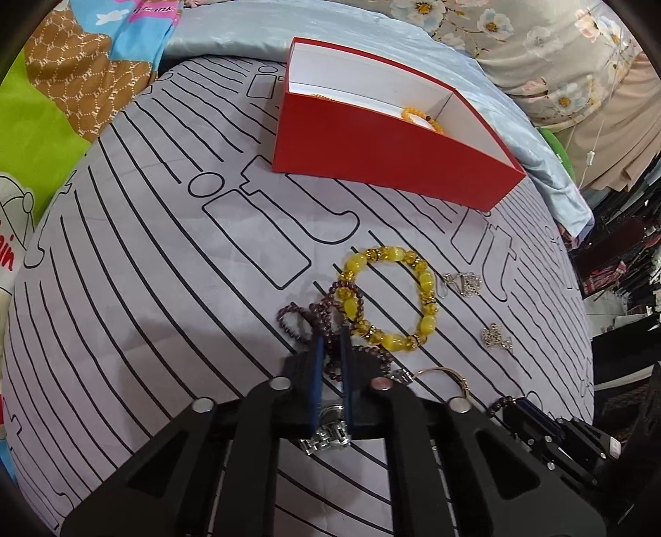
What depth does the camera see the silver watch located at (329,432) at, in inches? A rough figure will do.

4

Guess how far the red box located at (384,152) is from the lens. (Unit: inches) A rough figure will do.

6

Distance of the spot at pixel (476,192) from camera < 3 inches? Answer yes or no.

no

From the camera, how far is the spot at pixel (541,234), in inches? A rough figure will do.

11

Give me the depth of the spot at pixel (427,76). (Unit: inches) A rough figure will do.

10

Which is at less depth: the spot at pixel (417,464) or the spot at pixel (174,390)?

spot at pixel (417,464)

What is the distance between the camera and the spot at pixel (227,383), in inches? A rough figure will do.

4

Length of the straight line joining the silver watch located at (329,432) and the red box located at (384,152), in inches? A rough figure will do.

7

